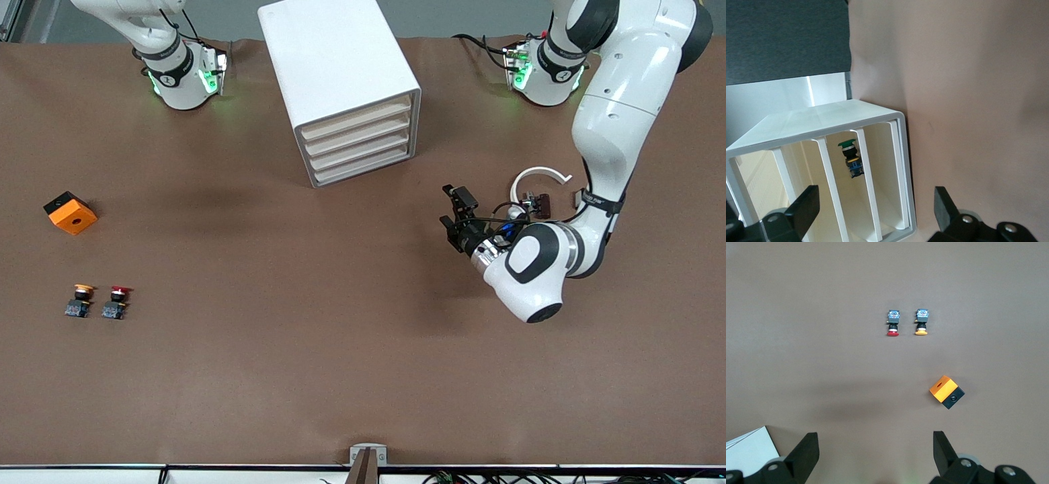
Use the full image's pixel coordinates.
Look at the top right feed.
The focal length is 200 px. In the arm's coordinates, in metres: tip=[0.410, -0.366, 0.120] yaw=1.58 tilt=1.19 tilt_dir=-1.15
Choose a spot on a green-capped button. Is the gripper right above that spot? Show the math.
Green-capped button: at (847, 145)
Going straight down, the gripper lands at: (988, 157)
Offset right in the image ≈ -0.242 m
Offset up in the image ≈ -0.099 m (measured in the arm's xy plane; from this camera angle, the point appears above the landing spot)
Image right, in the arm's axes = (cos(yaw), sin(yaw)) = (cos(1.58), sin(1.58)) = (-0.009, 1.000)
Image up, in the arm's axes = (-sin(yaw), cos(yaw)) = (-1.000, -0.009)
Move = offset right * image right + offset up * image up = -0.242 * (-0.009, 1.000) + (-0.099) * (-1.000, -0.009) = (0.101, -0.241) m
Target = tip + move = (0.410, -0.366) + (0.101, -0.241) = (0.511, -0.607) m
Distance to move = sqrt(0.101^2 + (-0.241)^2) = 0.261 m
Lined up (within 0.02 m)? 0.261 >= 0.02, so no
